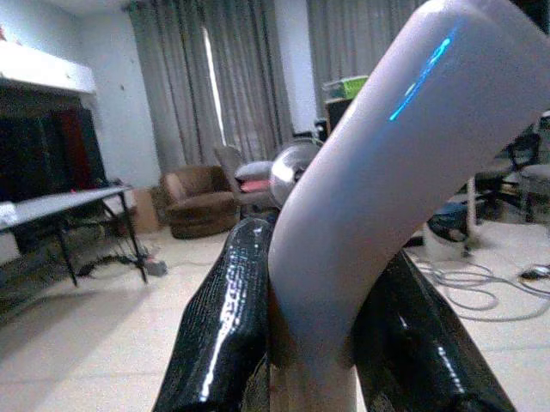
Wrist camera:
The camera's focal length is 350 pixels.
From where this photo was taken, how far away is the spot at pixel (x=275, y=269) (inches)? about 2.6 inches
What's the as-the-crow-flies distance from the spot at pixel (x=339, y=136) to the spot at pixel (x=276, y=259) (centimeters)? about 2.6 centimeters
